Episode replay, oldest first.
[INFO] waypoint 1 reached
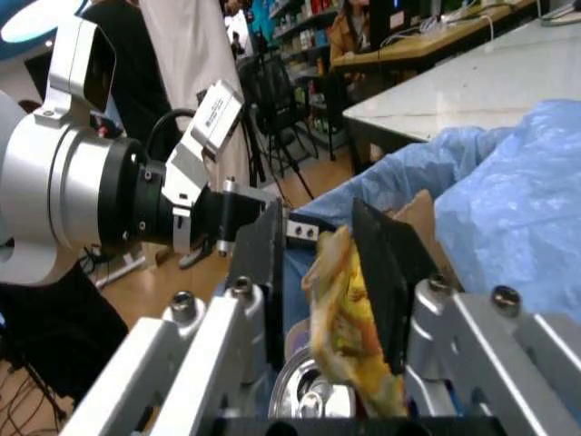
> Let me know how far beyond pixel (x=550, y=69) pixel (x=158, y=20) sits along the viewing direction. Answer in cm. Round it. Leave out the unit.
61
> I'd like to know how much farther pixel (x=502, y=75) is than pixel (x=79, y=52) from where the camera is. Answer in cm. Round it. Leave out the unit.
34
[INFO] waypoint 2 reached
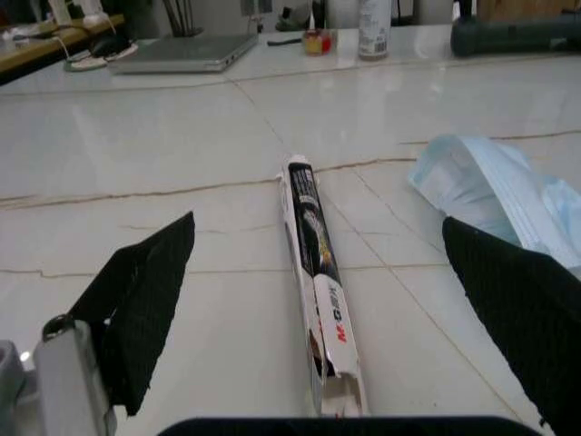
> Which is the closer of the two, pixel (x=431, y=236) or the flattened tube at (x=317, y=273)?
flattened tube at (x=317, y=273)
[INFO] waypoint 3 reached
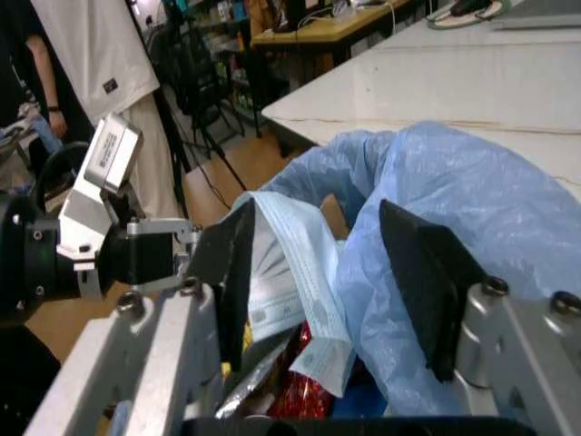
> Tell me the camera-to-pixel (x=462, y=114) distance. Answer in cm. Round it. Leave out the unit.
50
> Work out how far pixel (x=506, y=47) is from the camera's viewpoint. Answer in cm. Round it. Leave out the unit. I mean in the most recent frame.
64
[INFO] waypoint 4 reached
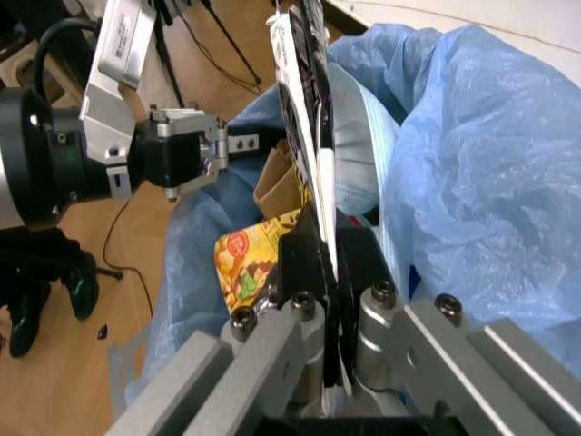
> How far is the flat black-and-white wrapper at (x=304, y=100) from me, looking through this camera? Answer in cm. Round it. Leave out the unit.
12
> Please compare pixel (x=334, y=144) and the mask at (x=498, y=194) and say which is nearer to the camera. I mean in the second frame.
mask at (x=498, y=194)
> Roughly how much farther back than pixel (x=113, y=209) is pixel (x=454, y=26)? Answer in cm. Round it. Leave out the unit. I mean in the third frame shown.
64
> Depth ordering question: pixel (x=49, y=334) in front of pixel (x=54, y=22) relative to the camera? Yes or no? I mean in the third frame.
No
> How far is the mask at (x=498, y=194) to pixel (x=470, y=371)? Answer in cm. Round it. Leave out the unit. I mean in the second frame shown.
8
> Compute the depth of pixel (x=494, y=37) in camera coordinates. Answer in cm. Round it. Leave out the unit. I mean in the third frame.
70
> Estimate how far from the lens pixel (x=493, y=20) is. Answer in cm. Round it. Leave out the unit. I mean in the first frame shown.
143
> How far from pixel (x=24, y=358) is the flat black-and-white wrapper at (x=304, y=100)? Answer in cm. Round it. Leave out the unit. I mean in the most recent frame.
177
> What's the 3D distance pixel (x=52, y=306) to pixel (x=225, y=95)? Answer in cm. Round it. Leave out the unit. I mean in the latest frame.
122
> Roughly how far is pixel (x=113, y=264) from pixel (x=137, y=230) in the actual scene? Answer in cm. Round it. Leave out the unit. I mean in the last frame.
15
